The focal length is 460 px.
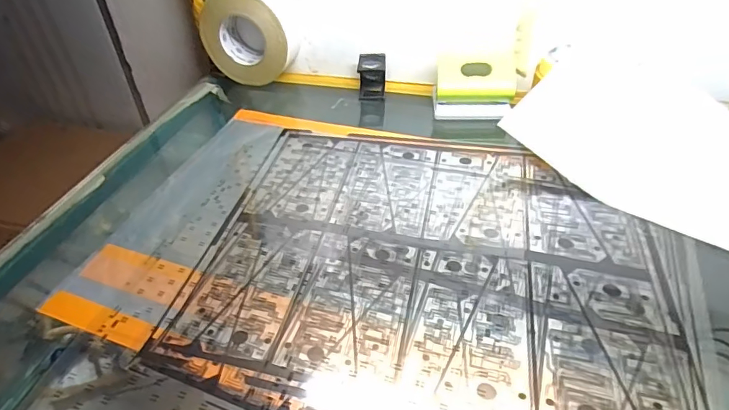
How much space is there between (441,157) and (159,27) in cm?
63.5

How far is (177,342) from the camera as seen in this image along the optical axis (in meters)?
0.365

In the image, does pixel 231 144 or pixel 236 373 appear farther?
pixel 231 144

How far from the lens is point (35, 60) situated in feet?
3.210

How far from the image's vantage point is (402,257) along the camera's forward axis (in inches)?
17.15

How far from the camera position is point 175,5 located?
2.760 feet

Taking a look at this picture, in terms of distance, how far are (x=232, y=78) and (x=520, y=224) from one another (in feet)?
1.662

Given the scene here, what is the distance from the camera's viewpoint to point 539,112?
1.741ft

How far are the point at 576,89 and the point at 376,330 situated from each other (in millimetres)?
371

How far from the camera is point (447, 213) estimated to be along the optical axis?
0.486 m

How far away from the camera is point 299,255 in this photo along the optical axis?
441 millimetres

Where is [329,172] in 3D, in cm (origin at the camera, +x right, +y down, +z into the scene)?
(-4.3, -3.8, 54.4)

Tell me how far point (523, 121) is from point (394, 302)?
262 millimetres

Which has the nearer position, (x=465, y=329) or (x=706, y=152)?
(x=465, y=329)

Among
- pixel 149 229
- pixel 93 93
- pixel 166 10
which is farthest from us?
pixel 93 93

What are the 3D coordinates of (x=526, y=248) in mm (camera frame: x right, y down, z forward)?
(151, 42, 445)

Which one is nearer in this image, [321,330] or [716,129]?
[321,330]

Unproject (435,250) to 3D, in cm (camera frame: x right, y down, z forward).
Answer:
(6.7, 4.4, 44.2)

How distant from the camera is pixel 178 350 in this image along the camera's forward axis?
14.12 inches

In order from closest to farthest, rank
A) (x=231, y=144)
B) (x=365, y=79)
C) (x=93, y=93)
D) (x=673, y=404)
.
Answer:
(x=673, y=404), (x=231, y=144), (x=365, y=79), (x=93, y=93)

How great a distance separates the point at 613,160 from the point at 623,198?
47 mm

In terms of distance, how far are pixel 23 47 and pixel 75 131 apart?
20.3 centimetres

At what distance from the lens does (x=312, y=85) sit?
2.403 ft
